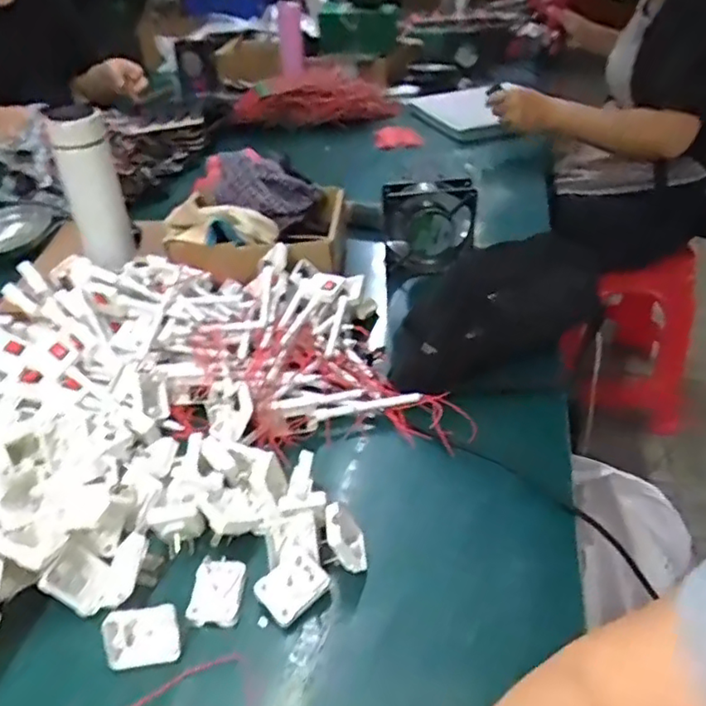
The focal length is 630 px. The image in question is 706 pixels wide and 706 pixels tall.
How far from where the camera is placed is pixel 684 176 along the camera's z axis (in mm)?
1172

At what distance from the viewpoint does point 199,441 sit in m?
0.573

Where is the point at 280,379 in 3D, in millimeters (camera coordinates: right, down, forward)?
(-74, 27, 639)

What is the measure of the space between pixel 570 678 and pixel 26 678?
366mm

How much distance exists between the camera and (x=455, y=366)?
64.2cm

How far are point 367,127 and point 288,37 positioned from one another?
521mm

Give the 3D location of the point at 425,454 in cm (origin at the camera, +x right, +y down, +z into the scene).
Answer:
(6.9, 9.7, 59.5)

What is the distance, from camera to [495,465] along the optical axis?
0.551 meters

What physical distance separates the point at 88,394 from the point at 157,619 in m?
0.286

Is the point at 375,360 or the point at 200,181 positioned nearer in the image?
the point at 375,360

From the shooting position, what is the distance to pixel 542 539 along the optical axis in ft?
1.651

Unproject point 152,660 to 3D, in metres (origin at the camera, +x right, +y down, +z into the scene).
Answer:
(-0.141, 0.217, 0.440)

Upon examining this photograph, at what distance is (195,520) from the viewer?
51.7cm

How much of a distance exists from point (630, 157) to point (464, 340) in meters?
0.783

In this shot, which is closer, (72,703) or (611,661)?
(611,661)

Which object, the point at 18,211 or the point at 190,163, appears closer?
the point at 18,211

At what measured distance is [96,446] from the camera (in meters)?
0.553

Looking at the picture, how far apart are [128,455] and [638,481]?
581 mm

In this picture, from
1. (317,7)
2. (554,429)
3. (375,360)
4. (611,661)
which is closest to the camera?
(611,661)

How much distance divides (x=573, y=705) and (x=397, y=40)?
1.999 m

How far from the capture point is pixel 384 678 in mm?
432

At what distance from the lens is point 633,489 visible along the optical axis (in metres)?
0.761

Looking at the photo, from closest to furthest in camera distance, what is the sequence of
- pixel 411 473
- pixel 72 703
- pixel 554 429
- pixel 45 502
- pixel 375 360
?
pixel 72 703
pixel 45 502
pixel 411 473
pixel 554 429
pixel 375 360
